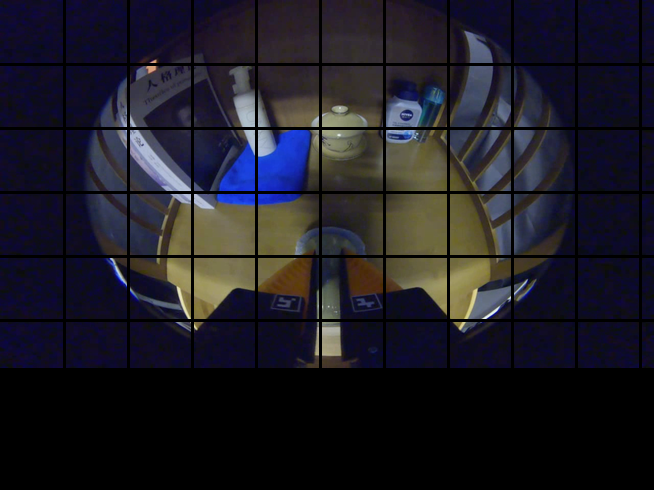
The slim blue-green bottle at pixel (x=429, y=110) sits 21.7 cm from the camera.
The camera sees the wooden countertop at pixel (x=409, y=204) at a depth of 20.3 cm.
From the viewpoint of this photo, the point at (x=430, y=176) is 23.1 cm away.
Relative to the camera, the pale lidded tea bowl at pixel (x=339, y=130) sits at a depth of 20.8 cm.
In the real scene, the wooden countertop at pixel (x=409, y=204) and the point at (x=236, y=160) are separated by 28.3 cm, point to point.
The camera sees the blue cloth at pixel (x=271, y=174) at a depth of 22.1 cm.
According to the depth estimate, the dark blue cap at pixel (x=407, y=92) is 18.5 cm from the camera.
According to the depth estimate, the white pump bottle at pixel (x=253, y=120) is 20.7 cm from the camera.
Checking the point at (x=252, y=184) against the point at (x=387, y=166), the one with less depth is the point at (x=252, y=184).
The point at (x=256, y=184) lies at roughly 20.8 cm from the camera.
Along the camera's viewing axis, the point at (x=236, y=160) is 24.6 cm out.
